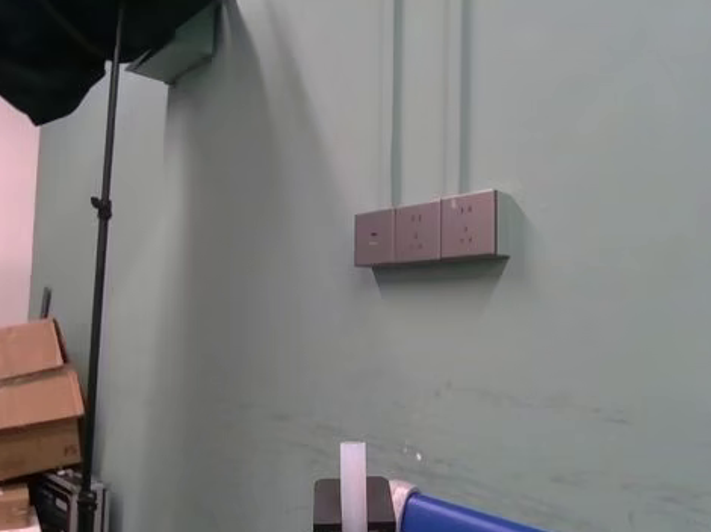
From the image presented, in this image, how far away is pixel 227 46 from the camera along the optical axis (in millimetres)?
1372

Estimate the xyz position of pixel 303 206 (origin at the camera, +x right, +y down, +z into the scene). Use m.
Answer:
(-0.100, -0.112, 1.125)

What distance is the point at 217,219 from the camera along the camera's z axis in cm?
134.5

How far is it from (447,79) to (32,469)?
1.573m

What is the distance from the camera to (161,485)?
1442 millimetres

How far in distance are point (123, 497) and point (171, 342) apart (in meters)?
0.513

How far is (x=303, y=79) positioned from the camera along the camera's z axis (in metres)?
1.156

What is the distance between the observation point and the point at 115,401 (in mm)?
1676

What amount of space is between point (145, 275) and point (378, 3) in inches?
37.56

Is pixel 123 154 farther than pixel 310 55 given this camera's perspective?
Yes

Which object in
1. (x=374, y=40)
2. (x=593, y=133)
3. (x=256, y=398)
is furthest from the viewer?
(x=256, y=398)

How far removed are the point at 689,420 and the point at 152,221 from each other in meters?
1.339

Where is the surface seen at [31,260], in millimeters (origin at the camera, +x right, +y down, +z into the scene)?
(-1364, -23, 2408)

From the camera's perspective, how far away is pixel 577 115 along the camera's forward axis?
75.6cm

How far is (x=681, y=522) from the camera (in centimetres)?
63.5

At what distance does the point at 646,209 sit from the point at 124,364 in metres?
1.410

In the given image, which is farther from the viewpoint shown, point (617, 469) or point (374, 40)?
point (374, 40)

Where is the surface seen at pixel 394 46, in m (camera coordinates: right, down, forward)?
(0.061, -0.358, 0.986)

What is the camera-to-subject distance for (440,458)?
0.855 m

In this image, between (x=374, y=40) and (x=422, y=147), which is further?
(x=374, y=40)

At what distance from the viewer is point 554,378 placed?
2.448 feet

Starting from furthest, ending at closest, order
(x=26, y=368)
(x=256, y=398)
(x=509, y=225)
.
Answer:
(x=26, y=368)
(x=256, y=398)
(x=509, y=225)

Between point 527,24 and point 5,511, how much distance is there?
5.471ft
